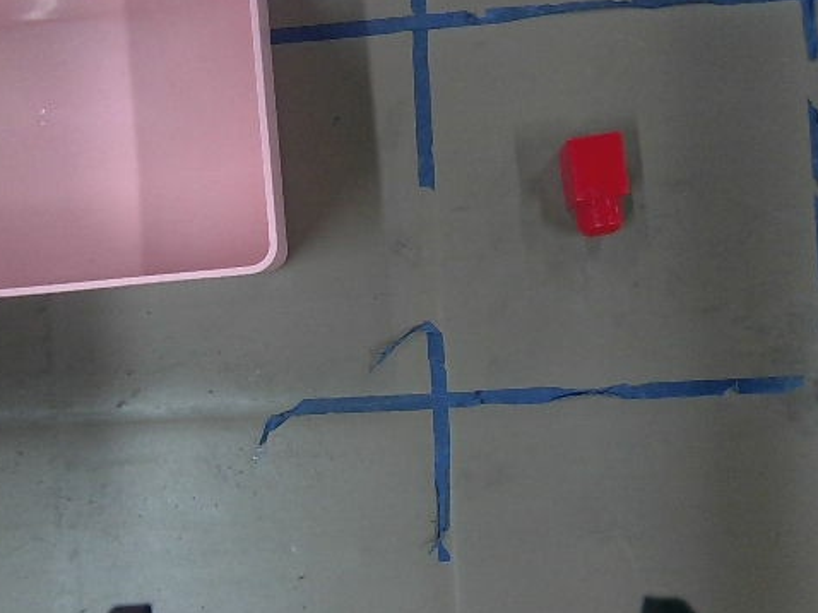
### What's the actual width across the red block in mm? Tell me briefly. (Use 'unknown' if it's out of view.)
Probably around 36 mm.

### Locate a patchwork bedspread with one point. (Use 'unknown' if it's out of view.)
unknown

